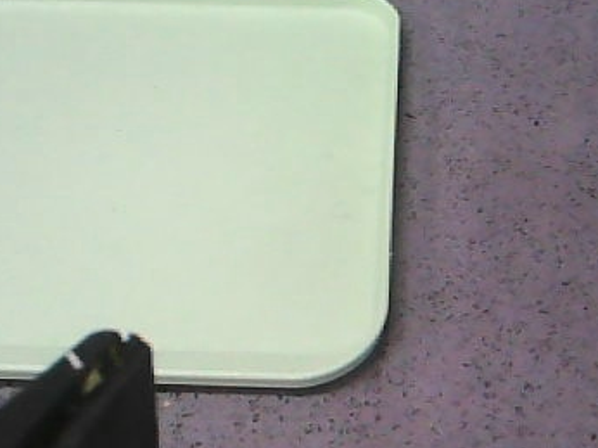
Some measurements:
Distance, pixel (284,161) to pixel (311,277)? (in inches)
3 inches

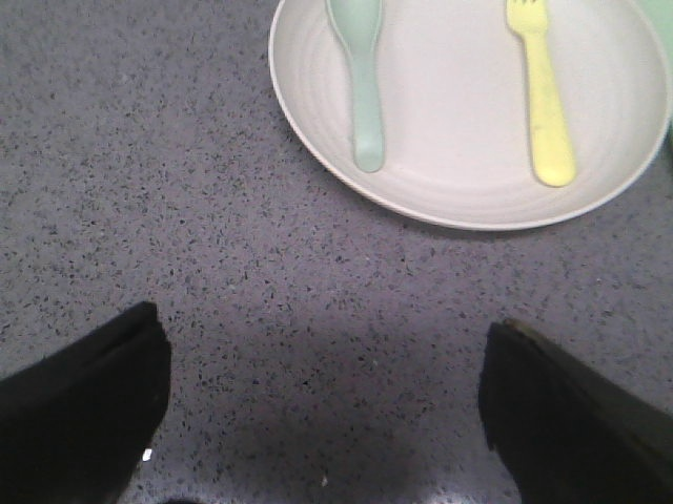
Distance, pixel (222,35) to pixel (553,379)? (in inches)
12 inches

